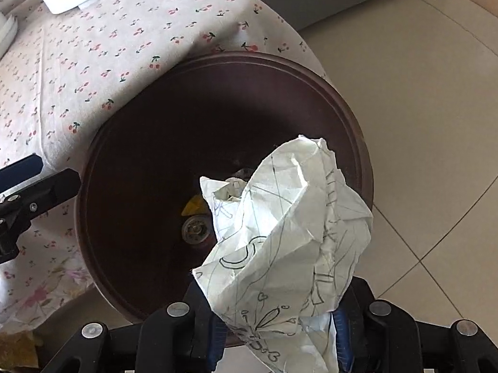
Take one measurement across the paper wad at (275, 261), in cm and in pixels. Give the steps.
Real size ≈ 4.6 cm
Endpoints: (211, 252), (353, 273)
Size in the image = √((353 - 211)² + (273 - 252)²) = 144 px
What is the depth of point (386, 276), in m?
0.44
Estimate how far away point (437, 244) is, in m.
0.44
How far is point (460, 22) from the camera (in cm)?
64.8
